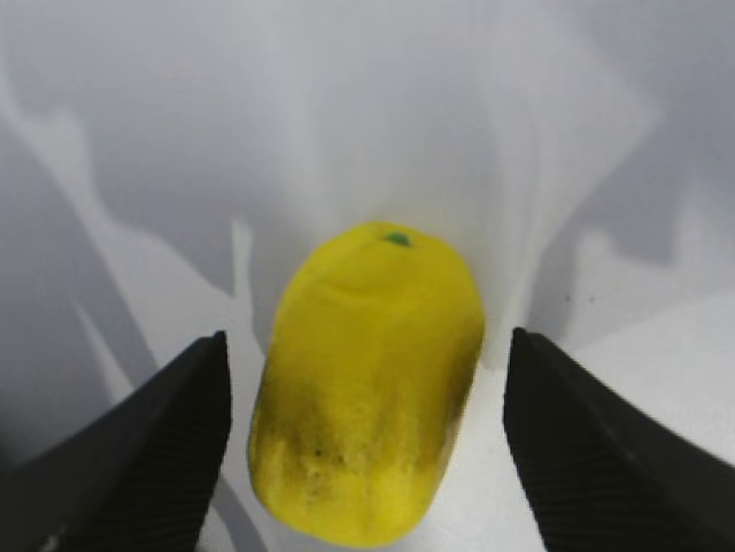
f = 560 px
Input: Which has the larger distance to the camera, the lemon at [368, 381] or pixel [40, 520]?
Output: The lemon at [368, 381]
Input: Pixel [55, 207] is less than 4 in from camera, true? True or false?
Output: False
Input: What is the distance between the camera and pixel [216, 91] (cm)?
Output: Approximately 14.9 cm
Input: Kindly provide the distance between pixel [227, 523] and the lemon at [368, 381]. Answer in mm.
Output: Approximately 113 mm
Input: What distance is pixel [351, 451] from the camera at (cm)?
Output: Approximately 10.0 cm
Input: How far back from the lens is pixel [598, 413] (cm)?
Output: Approximately 8.5 cm
